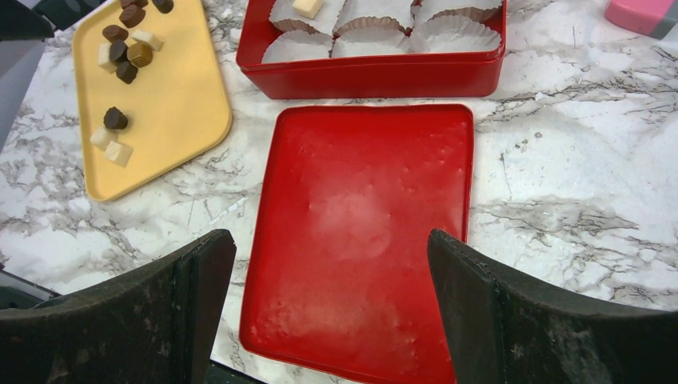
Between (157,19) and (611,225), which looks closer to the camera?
(611,225)

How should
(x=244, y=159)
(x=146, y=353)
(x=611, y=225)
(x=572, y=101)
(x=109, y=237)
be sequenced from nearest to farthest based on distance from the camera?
1. (x=146, y=353)
2. (x=611, y=225)
3. (x=572, y=101)
4. (x=244, y=159)
5. (x=109, y=237)

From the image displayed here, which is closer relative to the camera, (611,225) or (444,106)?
(611,225)

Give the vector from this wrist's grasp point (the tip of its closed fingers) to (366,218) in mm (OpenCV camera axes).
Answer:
(29, 4, 179)

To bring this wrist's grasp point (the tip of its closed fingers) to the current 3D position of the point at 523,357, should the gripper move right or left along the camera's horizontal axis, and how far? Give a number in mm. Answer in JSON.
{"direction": "right", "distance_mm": 42}

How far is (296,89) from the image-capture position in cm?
36.0

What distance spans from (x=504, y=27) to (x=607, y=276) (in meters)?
0.207

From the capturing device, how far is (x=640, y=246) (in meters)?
0.259

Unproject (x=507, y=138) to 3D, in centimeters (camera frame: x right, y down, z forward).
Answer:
(14.8, -5.0, 30.8)

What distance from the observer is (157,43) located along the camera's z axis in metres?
0.469

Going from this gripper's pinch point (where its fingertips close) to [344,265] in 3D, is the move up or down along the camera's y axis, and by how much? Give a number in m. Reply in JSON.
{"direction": "down", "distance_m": 0.047}

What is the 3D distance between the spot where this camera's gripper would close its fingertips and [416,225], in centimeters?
17.9

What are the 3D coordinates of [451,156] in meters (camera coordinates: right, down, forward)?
(0.101, -0.035, 0.317)

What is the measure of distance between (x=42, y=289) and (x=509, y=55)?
60.9 cm

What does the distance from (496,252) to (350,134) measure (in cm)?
17.5

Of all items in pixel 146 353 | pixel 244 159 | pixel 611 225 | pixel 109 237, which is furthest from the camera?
pixel 109 237

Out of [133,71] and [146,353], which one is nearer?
[146,353]

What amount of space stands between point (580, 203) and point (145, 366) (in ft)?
1.023

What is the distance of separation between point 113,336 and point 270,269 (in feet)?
0.916

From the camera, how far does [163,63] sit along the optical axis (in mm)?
465

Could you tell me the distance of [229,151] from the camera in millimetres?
398

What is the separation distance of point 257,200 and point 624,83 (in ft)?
1.158

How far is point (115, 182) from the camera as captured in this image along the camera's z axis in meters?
0.439

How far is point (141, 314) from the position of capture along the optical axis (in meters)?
0.082

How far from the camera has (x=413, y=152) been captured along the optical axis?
0.329m

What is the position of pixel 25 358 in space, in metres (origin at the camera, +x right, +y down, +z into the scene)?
(-0.050, 0.026, 0.054)

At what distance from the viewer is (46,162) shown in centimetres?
49.5
